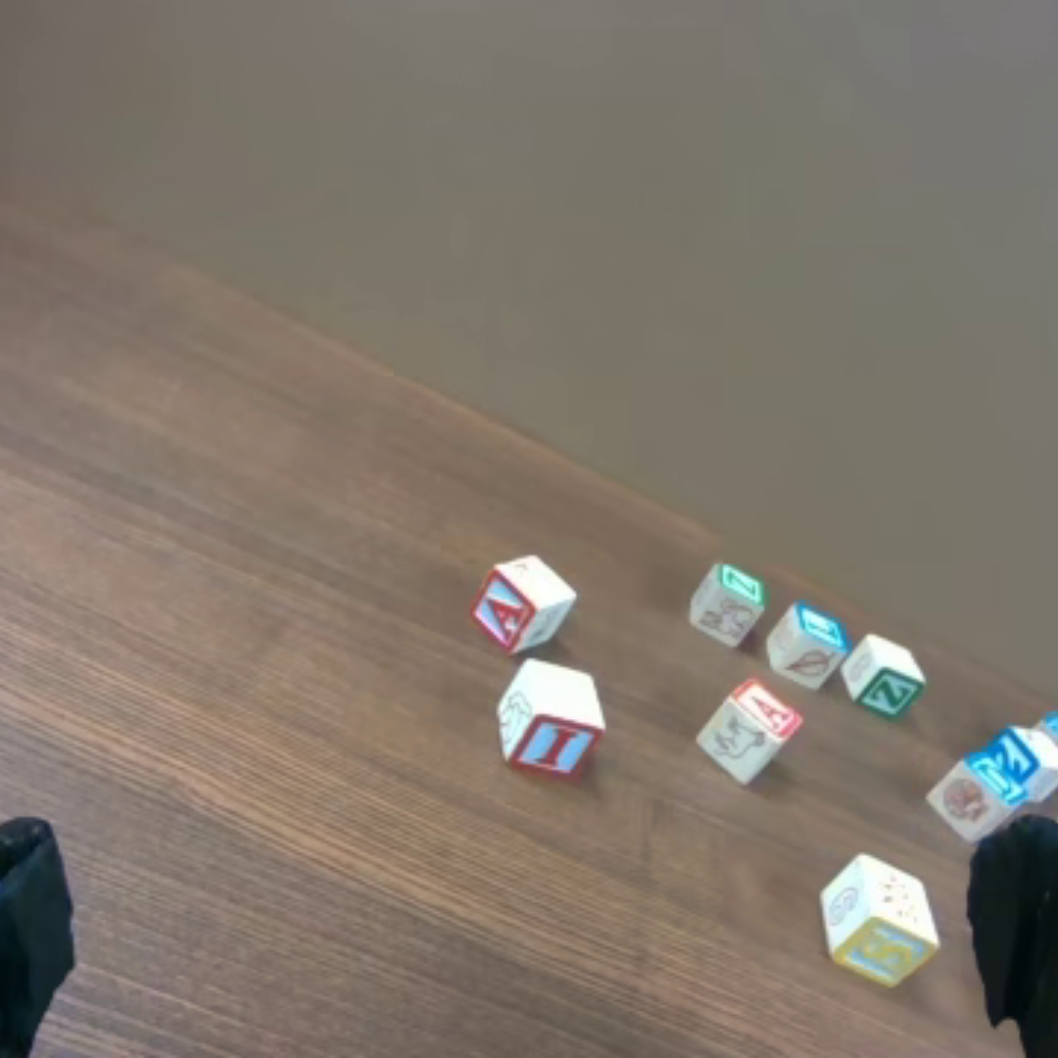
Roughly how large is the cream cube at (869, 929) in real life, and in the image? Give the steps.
Real span ≈ 4.3 cm
Opposite edges: (838, 961), (917, 882)
Apparent span = √((917 - 838)² + (961 - 882)²) = 112 px
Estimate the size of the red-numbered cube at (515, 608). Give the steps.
Real span ≈ 4.1 cm
Opposite edges: (490, 634), (555, 570)
Apparent span = √((555 - 490)² + (634 - 570)²) = 91 px
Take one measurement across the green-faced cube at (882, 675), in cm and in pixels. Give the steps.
Real span ≈ 3.9 cm
Opposite edges: (854, 655), (914, 698)
Apparent span = √((914 - 854)² + (698 - 655)²) = 74 px
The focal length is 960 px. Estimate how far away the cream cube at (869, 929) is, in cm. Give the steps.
Depth = focal length · real span / apparent span = 960 · 4.3 / 112 = 36.9 cm
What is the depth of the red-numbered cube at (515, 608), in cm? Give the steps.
Depth = focal length · real span / apparent span = 960 · 4.1 / 91 = 43.3 cm
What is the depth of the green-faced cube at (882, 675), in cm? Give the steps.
Depth = focal length · real span / apparent span = 960 · 3.9 / 74 = 50.6 cm
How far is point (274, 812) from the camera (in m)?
0.297
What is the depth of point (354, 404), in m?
0.553
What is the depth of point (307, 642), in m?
0.368
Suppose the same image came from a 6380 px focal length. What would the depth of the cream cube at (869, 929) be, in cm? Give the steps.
Depth = focal length · real span / apparent span = 6380 · 4.3 / 112 = 244.9 cm
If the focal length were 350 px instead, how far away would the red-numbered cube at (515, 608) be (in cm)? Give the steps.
Depth = focal length · real span / apparent span = 350 · 4.1 / 91 = 15.8 cm
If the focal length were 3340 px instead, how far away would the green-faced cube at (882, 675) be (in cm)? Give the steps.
Depth = focal length · real span / apparent span = 3340 · 3.9 / 74 = 176.0 cm
